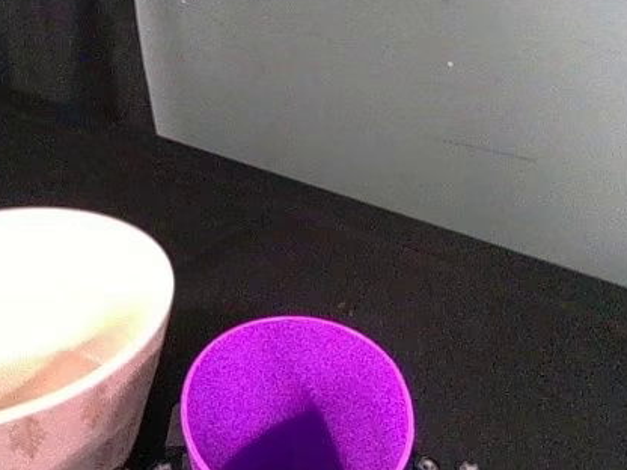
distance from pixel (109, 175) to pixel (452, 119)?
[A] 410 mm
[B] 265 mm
A
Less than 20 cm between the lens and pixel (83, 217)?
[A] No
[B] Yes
A
